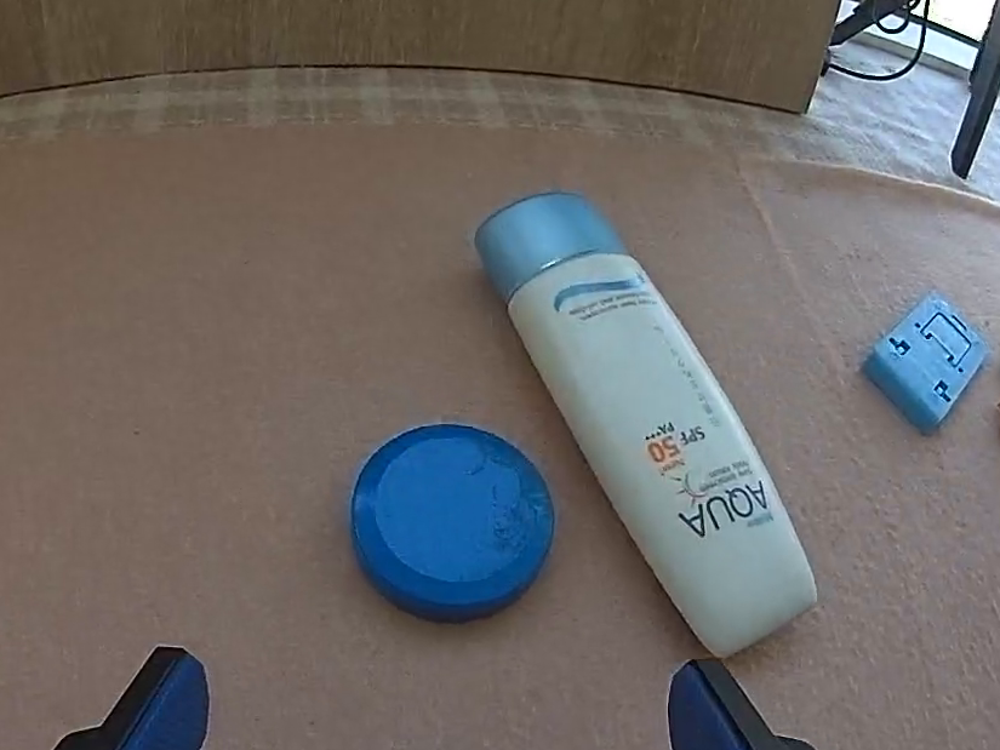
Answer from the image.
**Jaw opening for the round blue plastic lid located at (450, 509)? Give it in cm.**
Around 4.9 centimetres.

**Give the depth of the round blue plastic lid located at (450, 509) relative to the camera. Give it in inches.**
Around 7.1 inches.

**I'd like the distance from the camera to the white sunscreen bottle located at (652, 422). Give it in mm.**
Around 186 millimetres.

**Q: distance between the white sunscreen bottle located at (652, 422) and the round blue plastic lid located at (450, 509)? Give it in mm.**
Around 56 millimetres.

